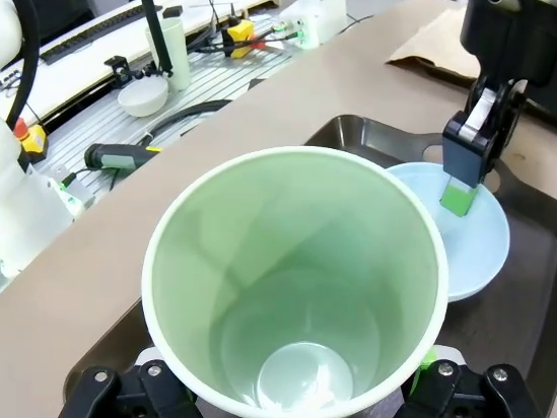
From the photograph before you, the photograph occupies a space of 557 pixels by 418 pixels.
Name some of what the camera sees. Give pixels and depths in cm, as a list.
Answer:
- pale green cup (292,280): 16.5 cm
- bowl (475,246): 24.1 cm

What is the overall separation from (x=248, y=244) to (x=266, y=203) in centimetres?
1.9

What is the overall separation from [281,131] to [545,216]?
302mm

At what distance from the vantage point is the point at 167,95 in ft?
2.59

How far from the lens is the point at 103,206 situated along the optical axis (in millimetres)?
367

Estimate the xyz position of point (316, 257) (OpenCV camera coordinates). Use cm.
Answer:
(1.6, 2.1, 15.6)

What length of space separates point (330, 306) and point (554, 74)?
179 mm

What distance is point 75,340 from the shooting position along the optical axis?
265 mm

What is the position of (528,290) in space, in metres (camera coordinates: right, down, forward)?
(0.206, 0.068, 0.252)

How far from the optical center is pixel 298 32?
84.5 cm

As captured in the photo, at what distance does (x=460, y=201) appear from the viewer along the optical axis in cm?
25.1

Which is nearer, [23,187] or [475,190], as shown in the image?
[475,190]

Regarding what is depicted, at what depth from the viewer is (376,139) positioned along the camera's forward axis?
1.239ft

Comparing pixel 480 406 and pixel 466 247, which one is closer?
pixel 480 406

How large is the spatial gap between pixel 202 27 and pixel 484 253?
100.2 centimetres

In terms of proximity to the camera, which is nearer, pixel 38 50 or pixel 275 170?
pixel 275 170

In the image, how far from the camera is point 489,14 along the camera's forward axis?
0.16 m

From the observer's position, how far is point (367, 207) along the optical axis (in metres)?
0.13
